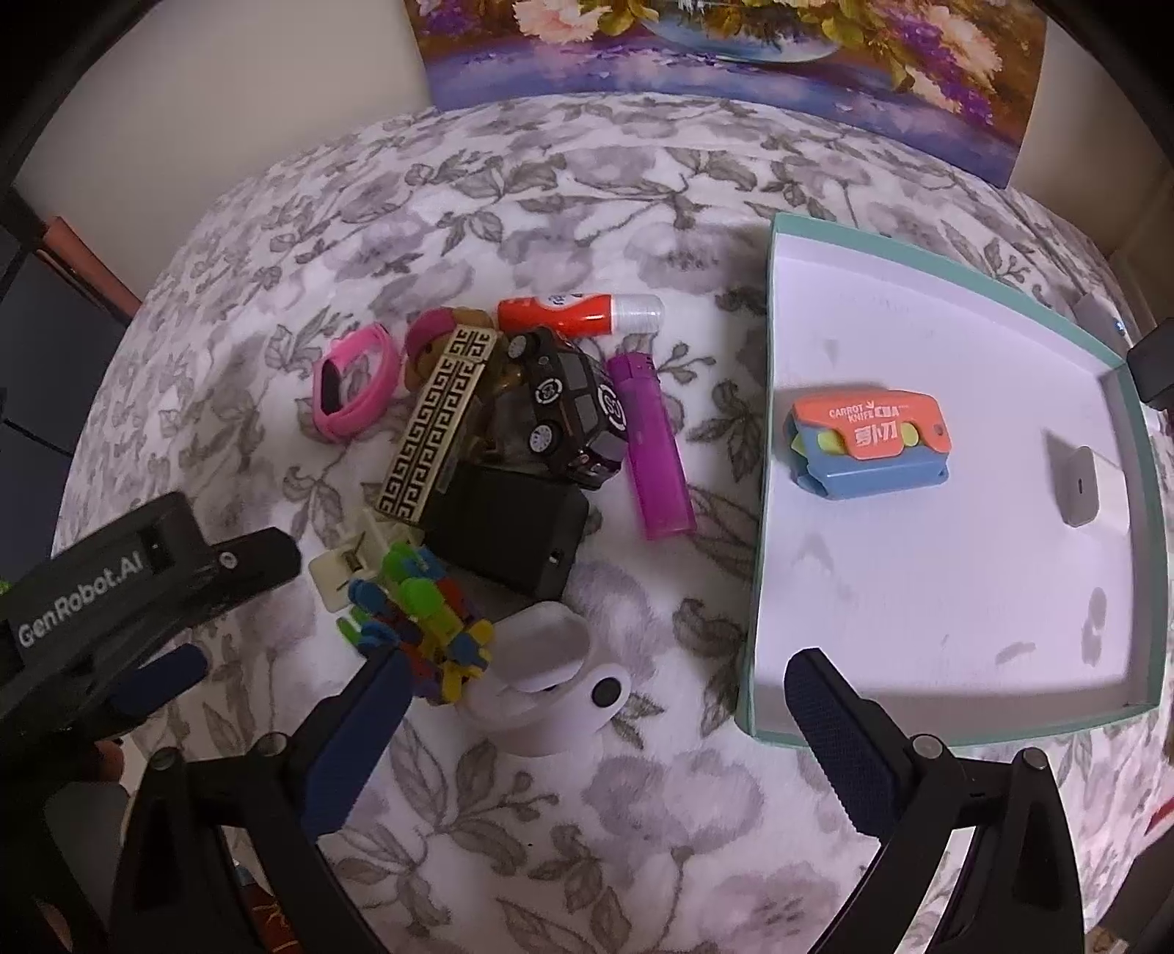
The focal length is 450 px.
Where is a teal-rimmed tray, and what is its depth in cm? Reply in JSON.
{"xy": [856, 575], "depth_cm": 15.6}
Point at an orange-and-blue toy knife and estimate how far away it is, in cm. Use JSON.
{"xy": [869, 439], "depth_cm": 14.6}
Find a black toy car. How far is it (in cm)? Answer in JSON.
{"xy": [569, 407], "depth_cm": 15.6}
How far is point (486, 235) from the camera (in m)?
0.233
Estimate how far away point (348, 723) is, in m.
0.072
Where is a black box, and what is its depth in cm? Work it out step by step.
Position in the image: (510, 536)
Edges: (485, 578), (523, 474)
Apparent span = sqrt((523 - 485)**2 + (578 - 474)**2) = 111 px
True span ~ 3.9 cm
Distance = focal length * true span / apparent span = 450 * 3.9 / 111 = 15.8 cm
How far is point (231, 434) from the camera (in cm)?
22.6
